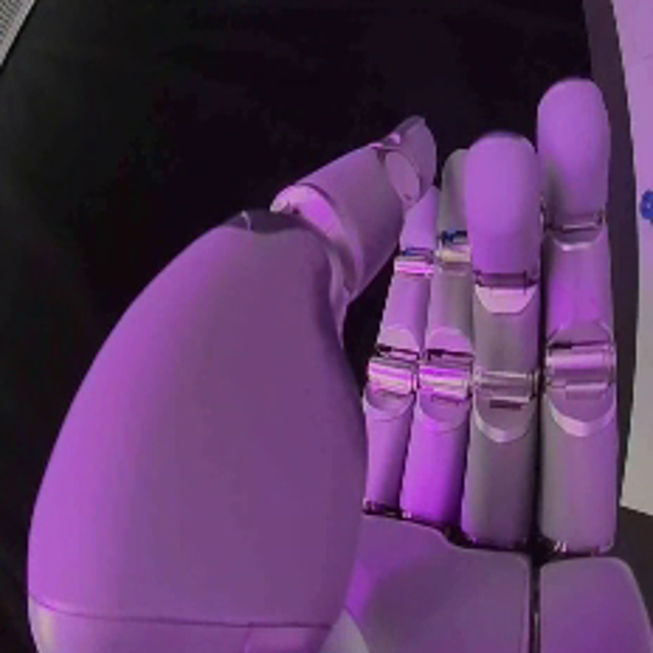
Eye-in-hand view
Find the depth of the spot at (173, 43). approx. 85.8 centimeters
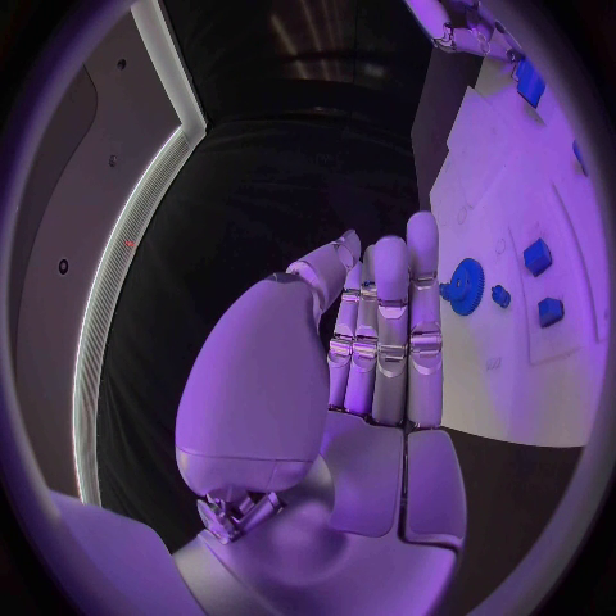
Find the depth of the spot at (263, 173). approx. 93.1 centimeters
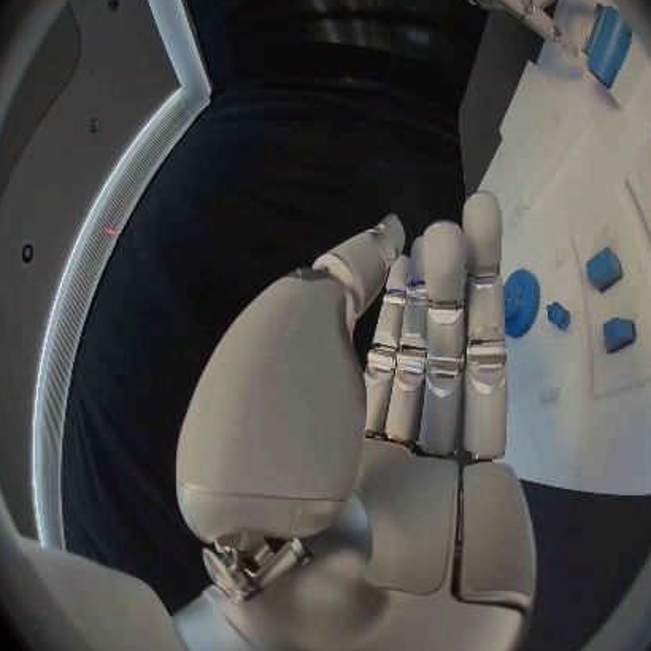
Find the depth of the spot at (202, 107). approx. 152.0 centimeters
